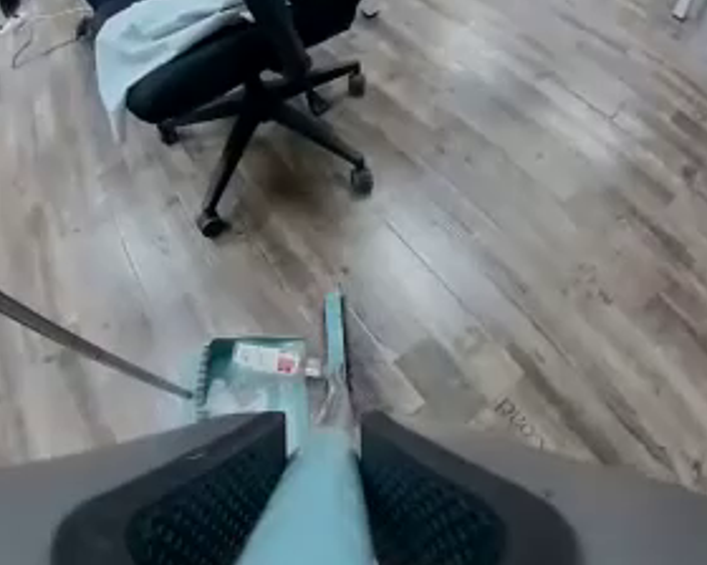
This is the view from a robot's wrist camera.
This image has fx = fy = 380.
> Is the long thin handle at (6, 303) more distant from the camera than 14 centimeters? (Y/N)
Y
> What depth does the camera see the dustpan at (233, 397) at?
Roughly 30.0 inches.
